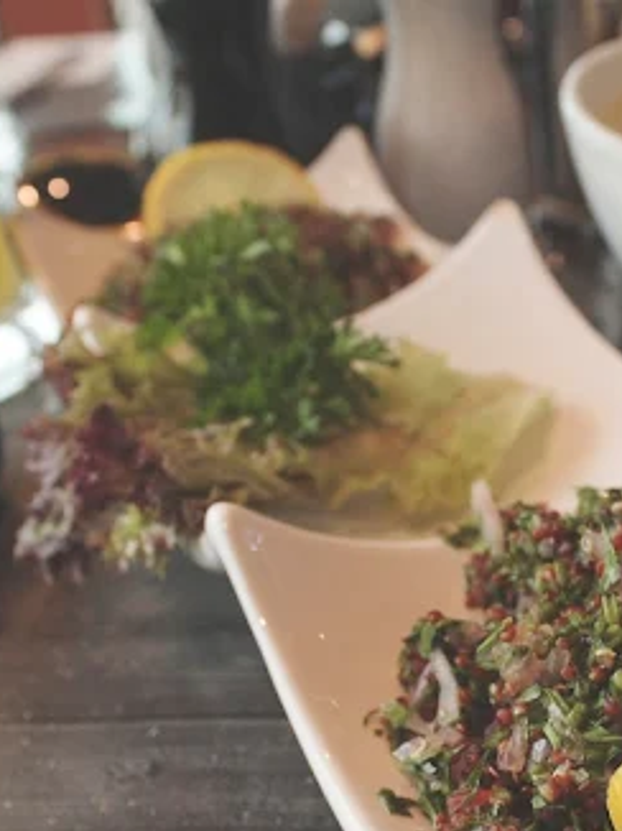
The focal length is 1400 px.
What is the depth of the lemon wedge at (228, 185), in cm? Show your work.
Endpoints: (139, 219), (314, 184)
True span ≈ 7.6 cm
Apparent span = √((314 - 139)² + (219 - 184)²) = 178 px
Depth = focal length × true span / apparent span = 1400 × 7.6 / 178 = 59.8 cm
